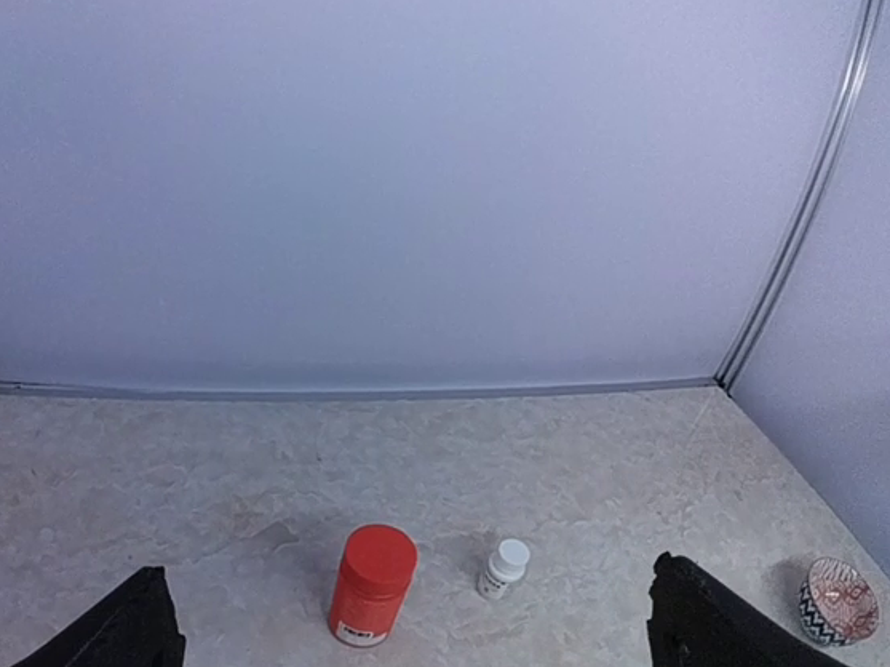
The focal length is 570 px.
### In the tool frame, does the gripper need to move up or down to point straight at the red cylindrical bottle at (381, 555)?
down

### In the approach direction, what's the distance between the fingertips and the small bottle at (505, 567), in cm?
24.4 centimeters

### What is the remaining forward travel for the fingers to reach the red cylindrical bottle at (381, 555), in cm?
19.7 centimeters

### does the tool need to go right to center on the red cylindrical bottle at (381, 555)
no

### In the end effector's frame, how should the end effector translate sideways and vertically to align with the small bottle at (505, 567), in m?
right 0.084 meters, down 0.295 meters

